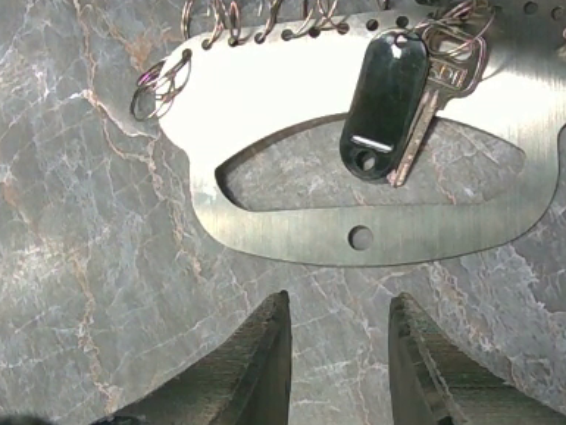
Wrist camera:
pixel (x=366, y=375) vs pixel (x=52, y=166) closest - pixel (x=366, y=375)
line length pixel (x=108, y=321) to pixel (x=53, y=412) - 0.042 metres
proximity winner pixel (x=549, y=337) vs pixel (x=53, y=412) - pixel (x=549, y=337)
pixel (x=108, y=321) depth value - 0.242 metres
